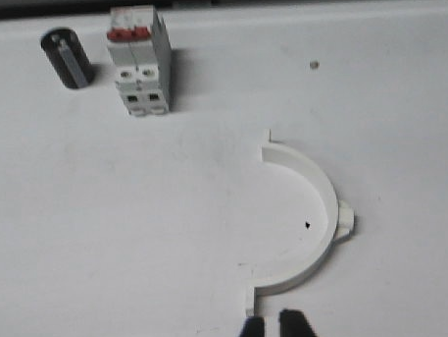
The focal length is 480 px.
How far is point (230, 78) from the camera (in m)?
0.430
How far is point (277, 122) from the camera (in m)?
0.406
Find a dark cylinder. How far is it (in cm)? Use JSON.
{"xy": [62, 46], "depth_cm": 38.8}
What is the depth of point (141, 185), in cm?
38.0
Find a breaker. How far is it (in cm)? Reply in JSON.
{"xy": [138, 44], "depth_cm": 36.5}
